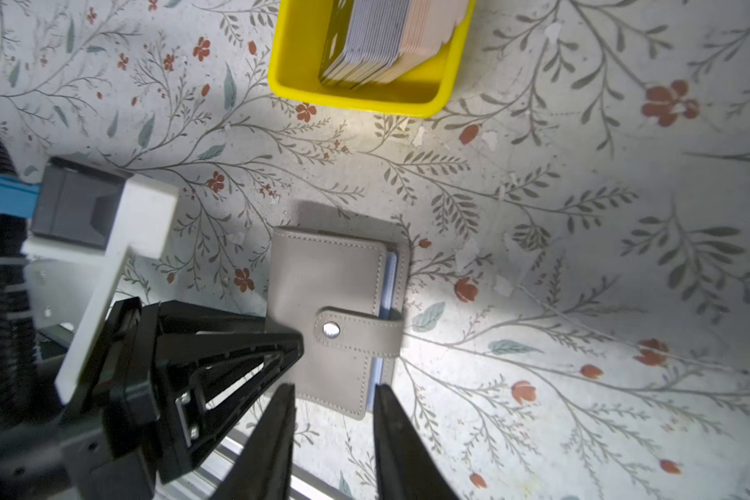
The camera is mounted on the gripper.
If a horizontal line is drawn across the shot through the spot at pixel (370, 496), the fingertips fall above it.
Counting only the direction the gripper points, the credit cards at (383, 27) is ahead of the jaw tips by 9.2 cm.
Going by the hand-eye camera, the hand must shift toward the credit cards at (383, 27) up.
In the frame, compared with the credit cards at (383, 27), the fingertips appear lower.
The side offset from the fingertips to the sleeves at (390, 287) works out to 3.3 cm to the right.
